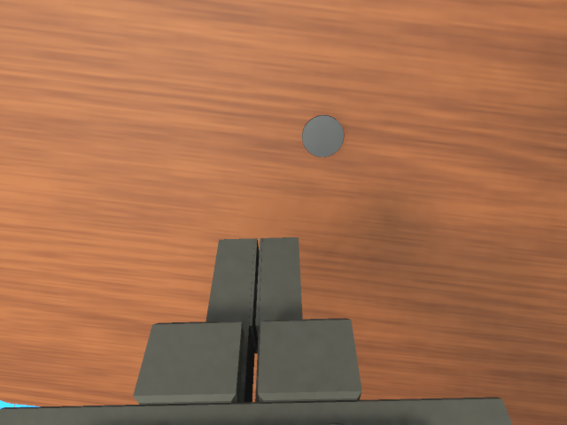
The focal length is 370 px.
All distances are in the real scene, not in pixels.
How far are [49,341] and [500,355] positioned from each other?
1.074ft

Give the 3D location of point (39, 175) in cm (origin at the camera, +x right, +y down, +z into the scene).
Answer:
(-14.6, -2.2, 22.2)

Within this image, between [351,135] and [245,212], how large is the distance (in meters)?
0.077

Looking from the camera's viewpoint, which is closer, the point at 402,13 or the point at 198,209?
the point at 402,13

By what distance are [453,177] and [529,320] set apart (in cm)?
12.3

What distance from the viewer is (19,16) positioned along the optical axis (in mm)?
189

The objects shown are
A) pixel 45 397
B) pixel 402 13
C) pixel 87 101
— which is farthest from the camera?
pixel 45 397

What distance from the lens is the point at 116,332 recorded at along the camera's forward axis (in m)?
0.266

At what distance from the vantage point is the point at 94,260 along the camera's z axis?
244 mm

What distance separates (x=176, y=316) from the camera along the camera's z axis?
0.851 feet

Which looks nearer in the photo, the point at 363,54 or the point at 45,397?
the point at 363,54

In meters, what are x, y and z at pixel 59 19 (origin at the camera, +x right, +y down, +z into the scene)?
(-0.114, -0.098, 0.189)

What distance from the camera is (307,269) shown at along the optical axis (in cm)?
24.2

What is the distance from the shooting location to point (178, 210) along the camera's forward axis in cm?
22.8

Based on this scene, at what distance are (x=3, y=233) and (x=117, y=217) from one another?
0.253 feet

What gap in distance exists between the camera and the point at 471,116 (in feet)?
0.662

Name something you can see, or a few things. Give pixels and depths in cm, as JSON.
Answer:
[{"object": "coin", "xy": [322, 135], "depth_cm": 20.6}]

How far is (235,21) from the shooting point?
187mm
